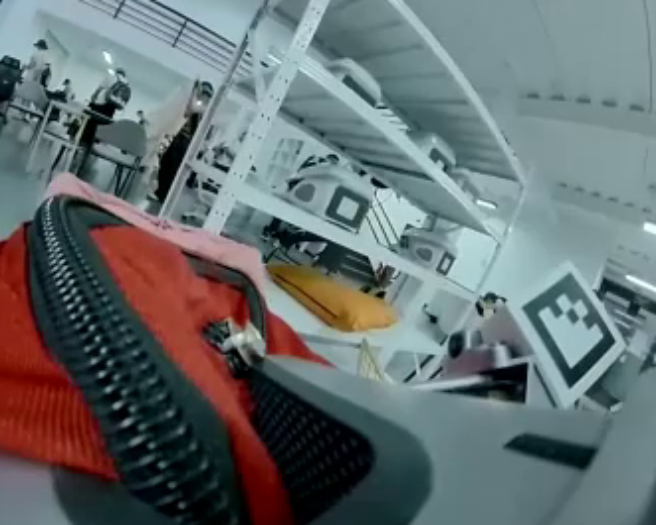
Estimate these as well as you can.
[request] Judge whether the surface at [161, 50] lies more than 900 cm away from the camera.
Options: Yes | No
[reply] No
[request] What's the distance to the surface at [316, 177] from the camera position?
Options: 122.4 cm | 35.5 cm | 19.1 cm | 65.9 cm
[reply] 122.4 cm
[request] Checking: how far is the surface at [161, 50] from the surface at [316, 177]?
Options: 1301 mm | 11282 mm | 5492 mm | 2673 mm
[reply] 5492 mm
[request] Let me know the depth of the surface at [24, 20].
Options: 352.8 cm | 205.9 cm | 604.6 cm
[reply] 205.9 cm
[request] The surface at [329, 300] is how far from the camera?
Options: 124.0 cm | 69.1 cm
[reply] 124.0 cm
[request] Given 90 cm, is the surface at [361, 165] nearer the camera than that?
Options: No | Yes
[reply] No
